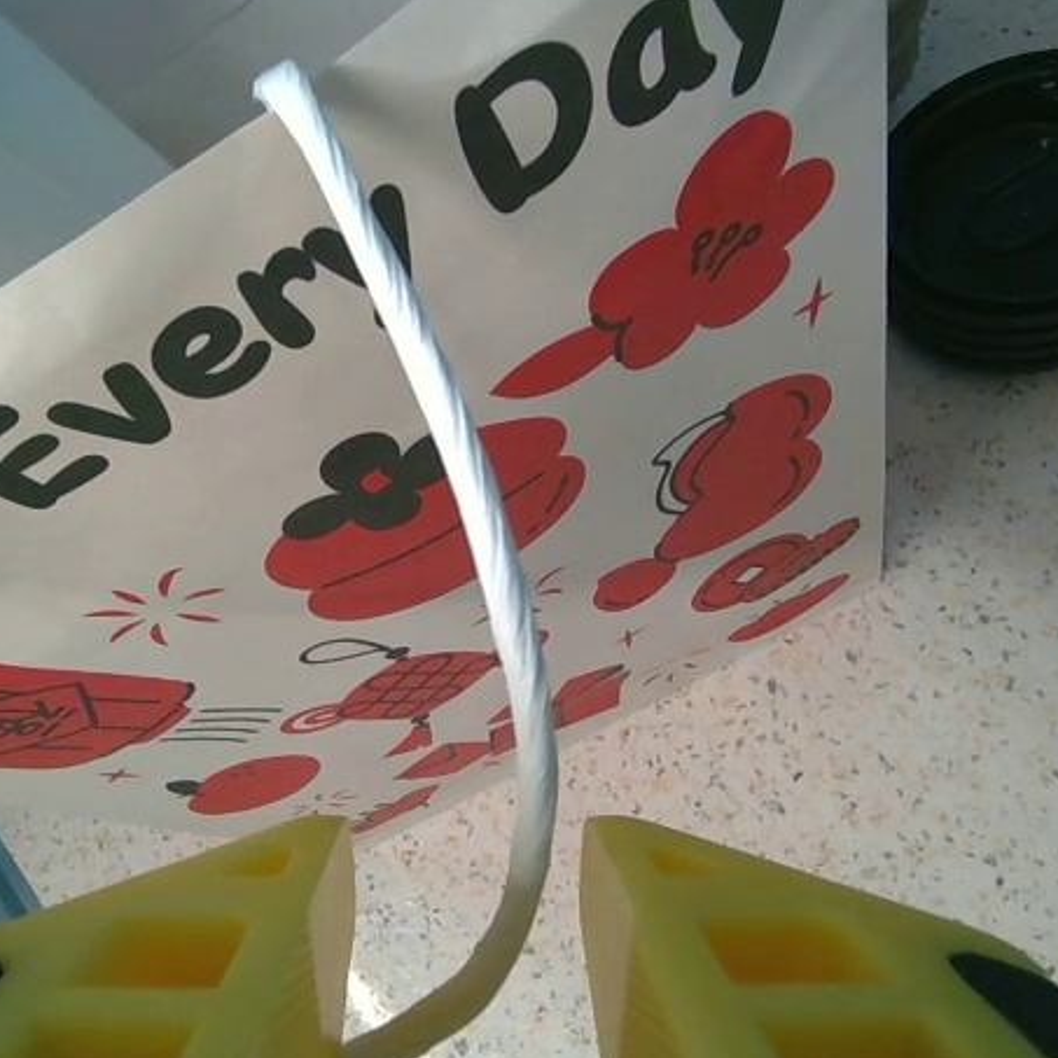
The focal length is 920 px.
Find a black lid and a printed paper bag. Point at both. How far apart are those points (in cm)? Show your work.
Black lid: pixel (1042, 173), depth ≈ 28.3 cm
Printed paper bag: pixel (124, 557), depth ≈ 13.7 cm
Difference across the image ≈ 26.0 cm
Depth difference = 28.3 - 13.7 = 14.6 cm
Distance = √(difference across the image² + depth difference²) = √(26.0² + 14.6²) = 29.8 cm
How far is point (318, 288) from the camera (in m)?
0.107
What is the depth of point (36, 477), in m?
0.117
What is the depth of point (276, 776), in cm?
24.2
